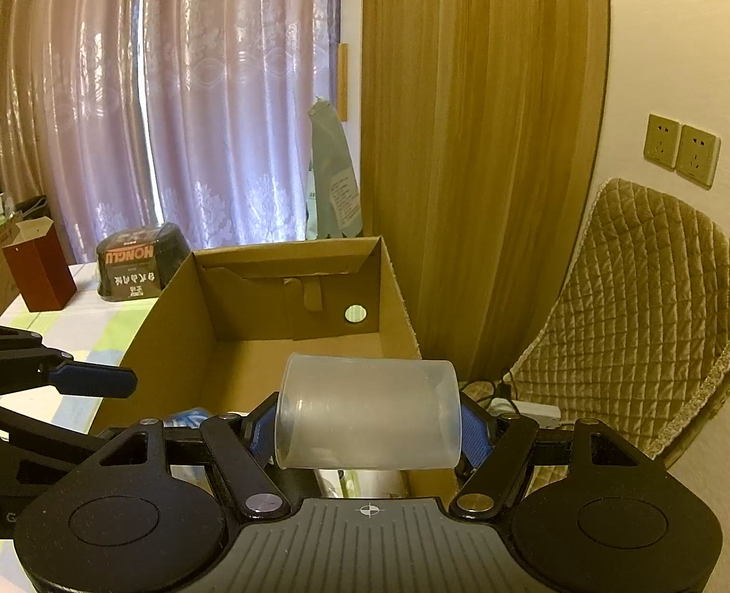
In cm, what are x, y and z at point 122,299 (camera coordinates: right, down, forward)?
(-39.9, 0.0, 49.9)

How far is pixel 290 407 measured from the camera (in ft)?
0.38

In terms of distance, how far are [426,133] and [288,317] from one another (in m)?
0.40

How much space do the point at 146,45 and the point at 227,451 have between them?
1.60 meters

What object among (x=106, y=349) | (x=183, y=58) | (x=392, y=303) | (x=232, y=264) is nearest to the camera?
(x=392, y=303)

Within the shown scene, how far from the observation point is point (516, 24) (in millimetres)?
464

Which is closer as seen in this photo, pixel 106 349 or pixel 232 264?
pixel 232 264

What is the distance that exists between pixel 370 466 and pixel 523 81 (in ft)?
2.22

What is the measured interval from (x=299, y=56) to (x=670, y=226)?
4.170 ft

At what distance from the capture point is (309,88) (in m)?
1.18

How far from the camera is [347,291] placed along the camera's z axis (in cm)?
40.2

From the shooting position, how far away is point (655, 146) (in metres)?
0.44

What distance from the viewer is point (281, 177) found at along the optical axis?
137.9 centimetres

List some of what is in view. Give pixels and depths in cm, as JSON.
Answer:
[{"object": "translucent plastic cup", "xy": [367, 413], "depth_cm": 11.6}]

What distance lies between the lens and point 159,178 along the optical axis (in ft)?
4.24

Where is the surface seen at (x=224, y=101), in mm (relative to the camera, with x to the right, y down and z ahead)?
(-550, -770, 1198)

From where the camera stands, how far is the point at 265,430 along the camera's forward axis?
4.16 inches

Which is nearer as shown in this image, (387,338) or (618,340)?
(387,338)
